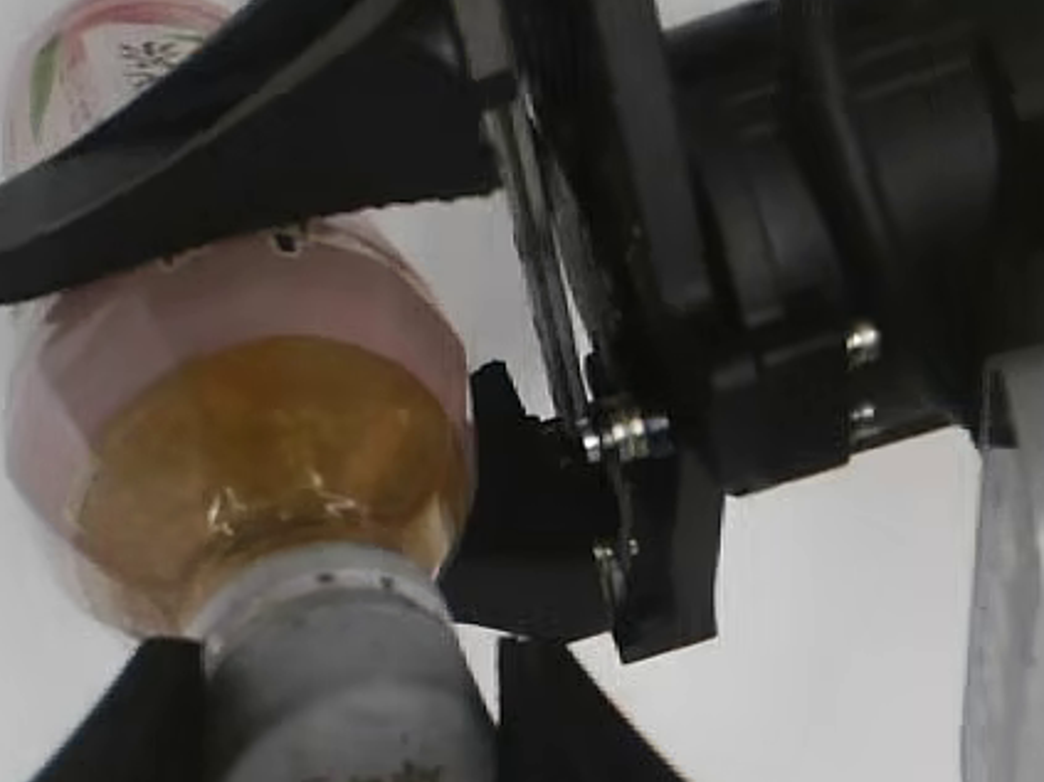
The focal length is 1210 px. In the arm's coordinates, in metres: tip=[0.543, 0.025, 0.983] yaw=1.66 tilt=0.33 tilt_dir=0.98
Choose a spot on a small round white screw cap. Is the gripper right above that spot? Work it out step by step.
Small round white screw cap: at (339, 765)
Going straight down, the gripper lands at: (354, 737)
Error right in the image ≈ -0.003 m
Error up in the image ≈ 0.007 m, ignoring height (the point only appears below the landing spot because of the viewpoint)
Image right, in the arm's axes = (cos(yaw), sin(yaw)) = (cos(1.66), sin(1.66)) = (-0.089, 0.996)
Image up, in the arm's axes = (-sin(yaw), cos(yaw)) = (-0.996, -0.089)
Move = error right * image right + error up * image up = -0.003 * (-0.089, 0.996) + 0.007 * (-0.996, -0.089) = (-0.007, -0.004) m
Goal = tip + move = (0.543, 0.025) + (-0.007, -0.004) = (0.536, 0.021) m
Length of the move = sqrt((-0.007)^2 + (-0.004)^2) = 0.008 m
Lined up (within 0.02 m)? 0.008 < 0.02, so yes
